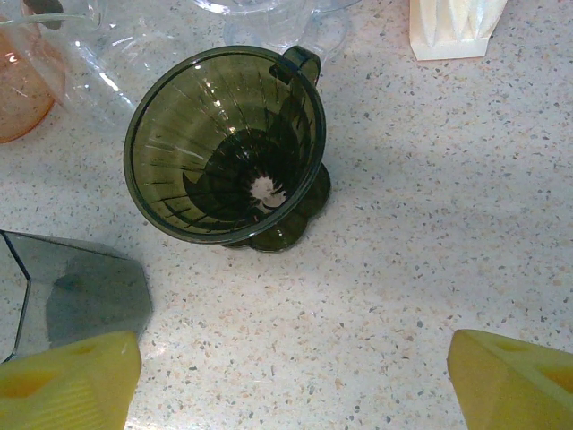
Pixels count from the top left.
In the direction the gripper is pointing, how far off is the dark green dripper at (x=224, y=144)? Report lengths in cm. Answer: Approximately 15.7 cm
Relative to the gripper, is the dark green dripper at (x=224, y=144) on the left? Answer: Yes
